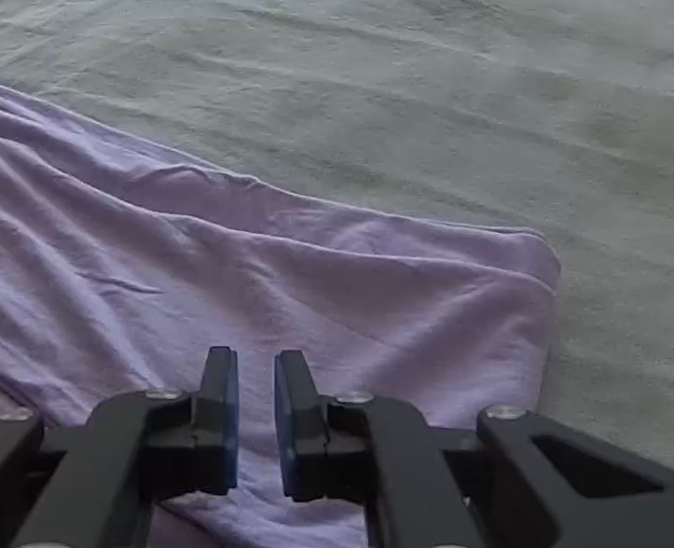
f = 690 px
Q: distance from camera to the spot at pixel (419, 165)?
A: 294 mm
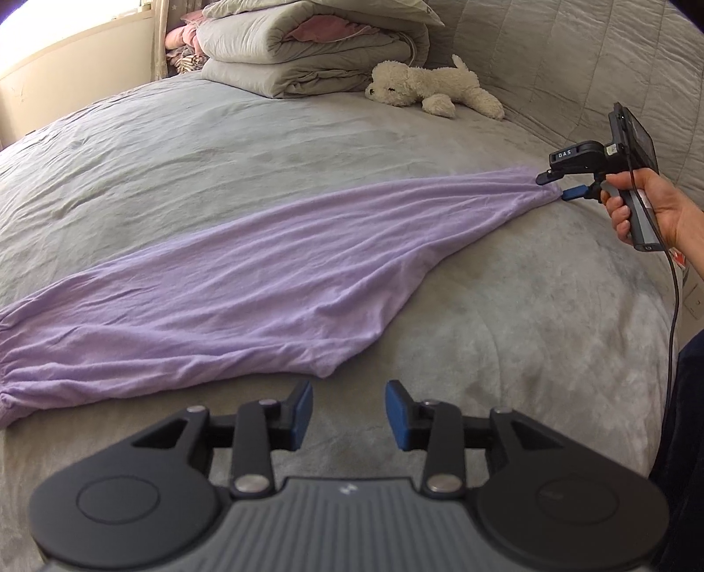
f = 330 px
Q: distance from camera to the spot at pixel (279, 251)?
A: 252 mm
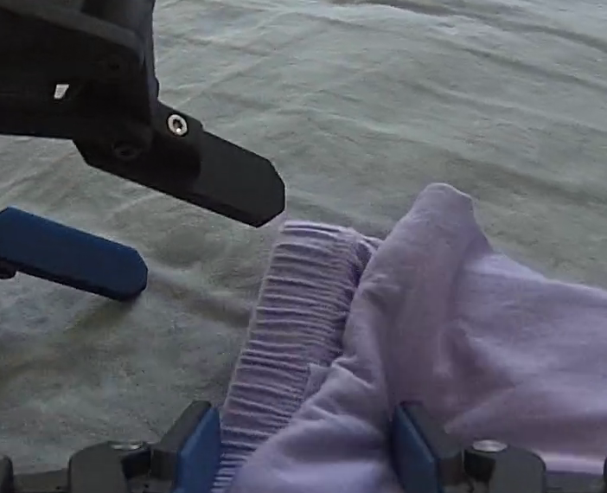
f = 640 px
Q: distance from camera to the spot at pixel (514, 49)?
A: 362 mm
